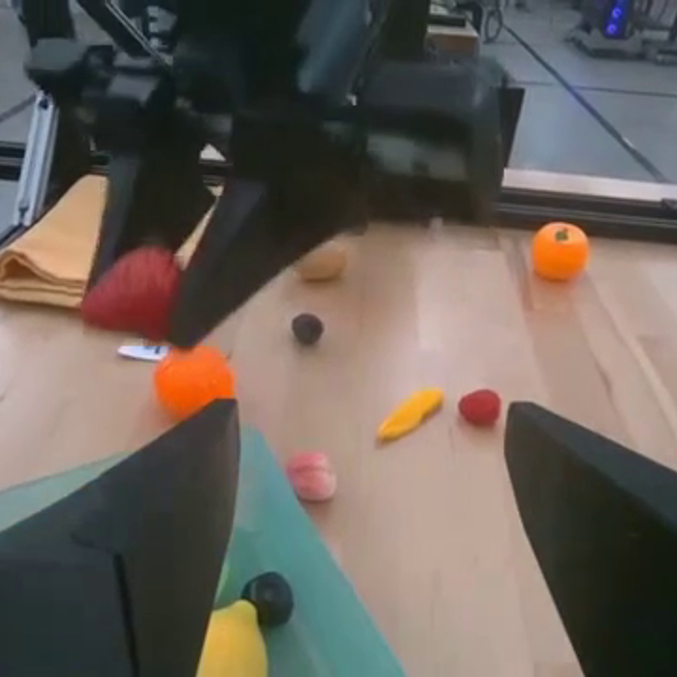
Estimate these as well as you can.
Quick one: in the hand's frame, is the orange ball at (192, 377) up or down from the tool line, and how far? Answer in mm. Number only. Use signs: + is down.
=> 108
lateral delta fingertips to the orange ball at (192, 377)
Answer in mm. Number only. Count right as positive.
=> -94
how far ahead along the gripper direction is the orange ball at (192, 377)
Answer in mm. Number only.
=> 259
